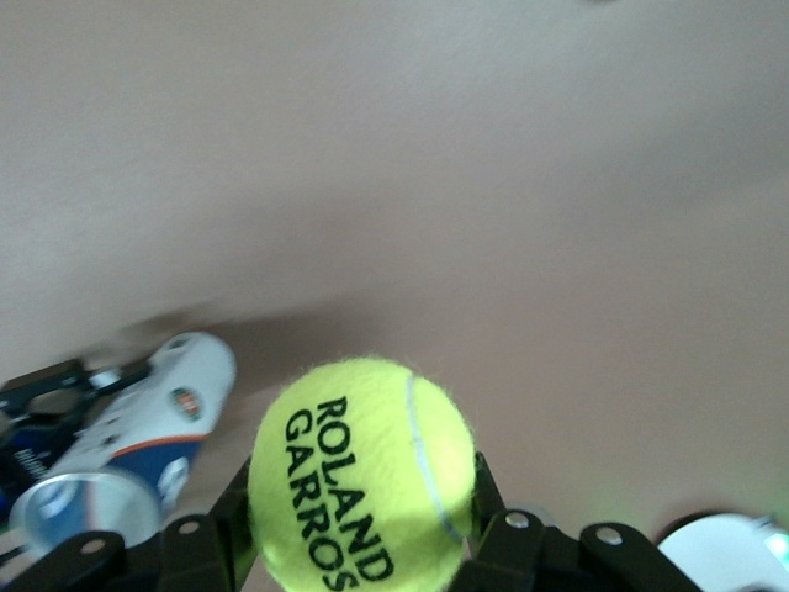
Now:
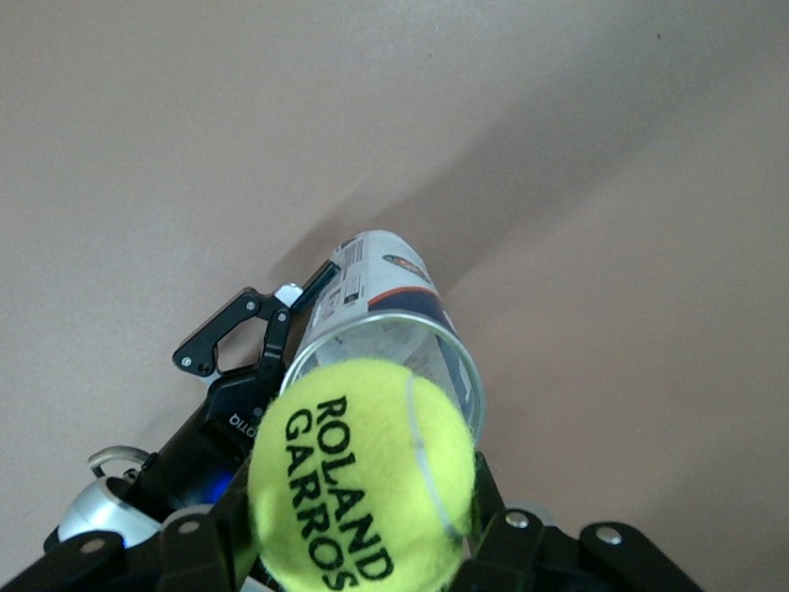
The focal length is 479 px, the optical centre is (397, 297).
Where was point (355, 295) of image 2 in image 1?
[114, 438]
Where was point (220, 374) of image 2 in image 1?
[28, 417]
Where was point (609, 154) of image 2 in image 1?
[399, 349]
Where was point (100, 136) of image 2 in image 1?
[15, 184]
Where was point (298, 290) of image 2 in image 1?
[114, 378]
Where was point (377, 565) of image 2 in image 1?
moved
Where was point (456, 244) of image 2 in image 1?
[269, 365]
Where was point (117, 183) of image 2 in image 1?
[16, 222]
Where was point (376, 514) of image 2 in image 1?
moved
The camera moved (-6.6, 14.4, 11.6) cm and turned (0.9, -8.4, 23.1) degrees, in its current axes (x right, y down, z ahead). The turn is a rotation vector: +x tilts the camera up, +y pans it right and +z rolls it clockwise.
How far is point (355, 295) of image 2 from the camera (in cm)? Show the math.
In image 1: (114, 438)
Lens distortion: small
Corrected for the turn = (114, 438) rotated by (-0.9, 8.4, -23.1) degrees = (272, 518)
Parallax in y = 518 − 295 = 223 px
Pixels from centre = 518 − 297 = 221 px
Depth = (focal length × move down − pixels from centre × move ahead) ÷ parallax = (479 × 14.4 − 221 × 11.6) ÷ 223 = (6897.6 − 2563.6) ÷ 223 = 4334 ÷ 223 = 19.4 cm
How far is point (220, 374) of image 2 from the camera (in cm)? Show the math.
In image 1: (28, 417)
Lens distortion: small
Corrected for the turn = (28, 417) rotated by (-0.9, 8.4, -23.1) degrees = (195, 526)
Parallax in y = 526 − 374 = 152 px
Pixels from centre = 526 − 297 = 229 px
Depth = (focal length × move down − pixels from centre × move ahead) ÷ parallax = (479 × 14.4 − 229 × 11.6) ÷ 152 = (6897.6 − 2656.4) ÷ 152 = 4241.2 ÷ 152 = 27.9 cm
